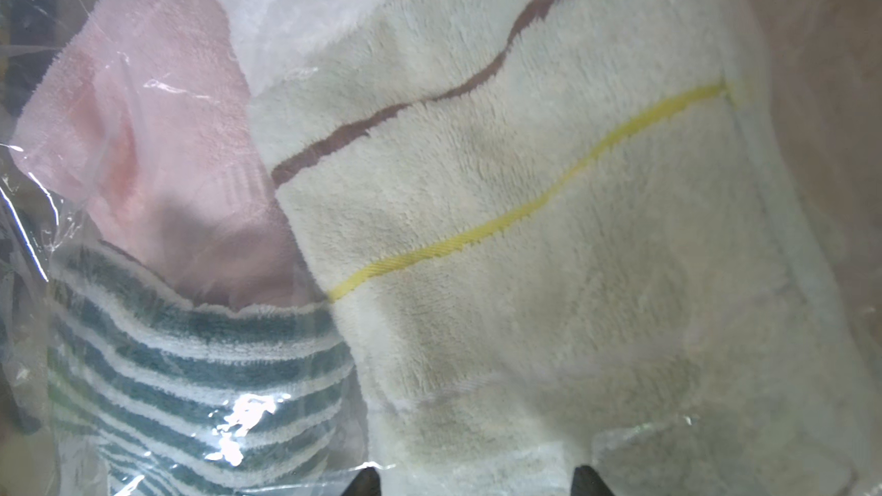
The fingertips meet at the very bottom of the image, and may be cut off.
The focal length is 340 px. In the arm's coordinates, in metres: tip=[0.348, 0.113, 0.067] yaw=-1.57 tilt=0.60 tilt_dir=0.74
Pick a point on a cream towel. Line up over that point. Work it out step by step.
Cream towel: at (543, 211)
Spot straight below the gripper: (504, 450)
Error right in the picture ≈ 0.012 m
Error up in the picture ≈ 0.074 m
Picture right, in the arm's axes = (cos(yaw), sin(yaw)) = (cos(-1.57), sin(-1.57)) = (0.001, -1.000)
Picture up, in the arm's axes = (-sin(yaw), cos(yaw)) = (1.000, 0.001)
Move = error right × picture right + error up × picture up = 0.012 × (0.001, -1.000) + 0.074 × (1.000, 0.001) = (0.074, -0.012) m
Goal = tip + move = (0.348, 0.113) + (0.074, -0.012) = (0.422, 0.101) m
Distance to move = √(0.074² + (-0.012)²) = 0.075 m
Lined up already (within 0.02 m)? 0.075 ≥ 0.02, so no
